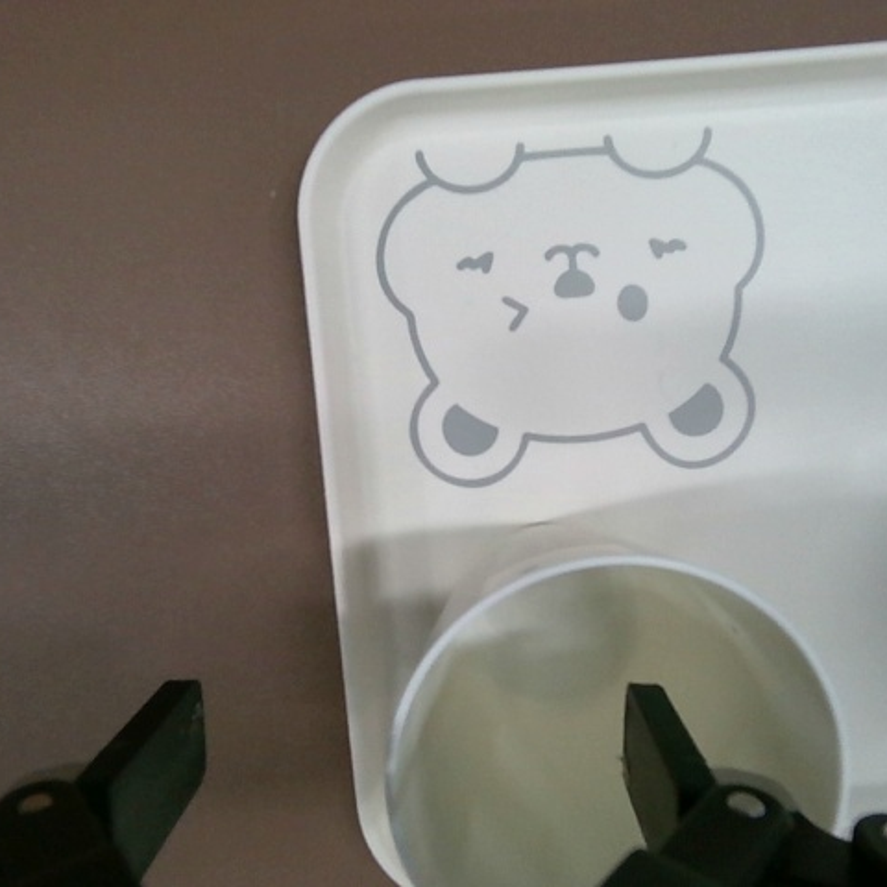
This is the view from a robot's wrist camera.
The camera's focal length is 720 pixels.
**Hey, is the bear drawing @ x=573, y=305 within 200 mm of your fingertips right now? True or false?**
true

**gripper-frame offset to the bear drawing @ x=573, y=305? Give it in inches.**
right: 1.6 in, up: 3.9 in, forward: 1.5 in

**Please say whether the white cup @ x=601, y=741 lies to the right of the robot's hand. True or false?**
true

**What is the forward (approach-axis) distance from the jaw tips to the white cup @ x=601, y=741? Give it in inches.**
about 1.1 in

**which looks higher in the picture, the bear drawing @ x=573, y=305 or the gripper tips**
the bear drawing @ x=573, y=305

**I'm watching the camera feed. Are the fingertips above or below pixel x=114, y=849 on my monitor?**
above

